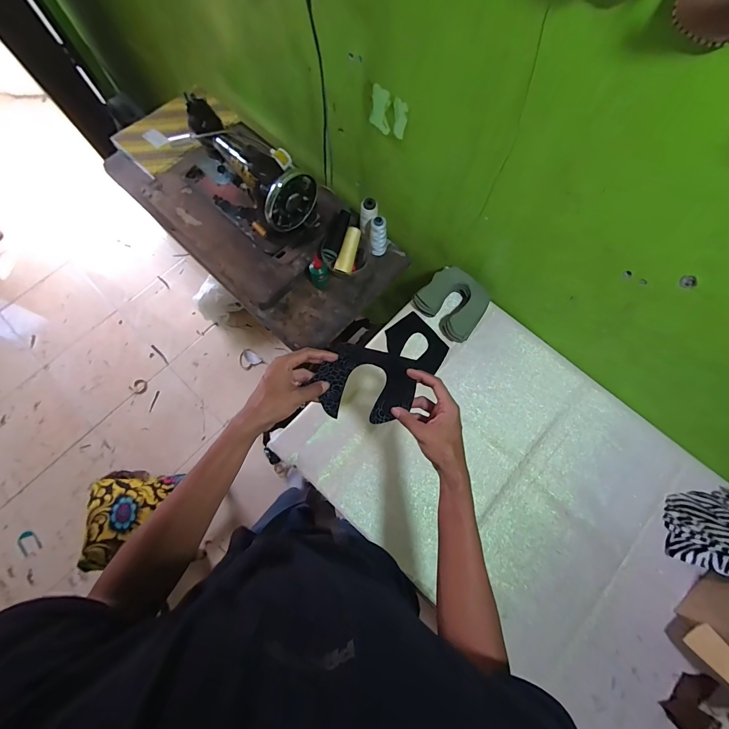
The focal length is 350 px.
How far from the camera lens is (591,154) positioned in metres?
0.478

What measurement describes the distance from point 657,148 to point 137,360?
1.872 m

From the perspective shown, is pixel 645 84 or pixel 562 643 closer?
pixel 645 84

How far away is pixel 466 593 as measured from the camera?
428 millimetres

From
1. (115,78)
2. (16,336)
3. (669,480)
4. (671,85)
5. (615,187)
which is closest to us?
(671,85)

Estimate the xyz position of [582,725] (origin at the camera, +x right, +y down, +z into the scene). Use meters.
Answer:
(0.383, 0.631, 0.614)

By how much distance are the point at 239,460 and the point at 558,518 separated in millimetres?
659

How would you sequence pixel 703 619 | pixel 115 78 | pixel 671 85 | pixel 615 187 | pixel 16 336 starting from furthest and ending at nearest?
1. pixel 115 78
2. pixel 16 336
3. pixel 703 619
4. pixel 615 187
5. pixel 671 85

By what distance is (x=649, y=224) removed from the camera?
47.7 centimetres

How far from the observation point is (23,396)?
5.073 ft

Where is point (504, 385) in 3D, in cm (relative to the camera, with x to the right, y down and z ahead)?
(33.0, 4.9, 82.0)

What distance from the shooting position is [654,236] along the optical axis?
0.481 meters

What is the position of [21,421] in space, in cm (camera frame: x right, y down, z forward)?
(-147.8, 24.5, 151.6)

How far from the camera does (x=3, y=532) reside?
135.3cm

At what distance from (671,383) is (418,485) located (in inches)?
21.15

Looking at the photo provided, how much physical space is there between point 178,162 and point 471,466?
1.133m

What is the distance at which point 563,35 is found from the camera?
400mm

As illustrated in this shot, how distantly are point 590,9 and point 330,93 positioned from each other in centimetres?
53.5

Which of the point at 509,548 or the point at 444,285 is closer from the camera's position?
the point at 509,548

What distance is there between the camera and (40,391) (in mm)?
1556

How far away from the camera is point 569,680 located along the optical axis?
2.091 feet

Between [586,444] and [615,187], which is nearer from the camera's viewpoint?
[615,187]

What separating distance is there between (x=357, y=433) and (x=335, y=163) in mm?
690
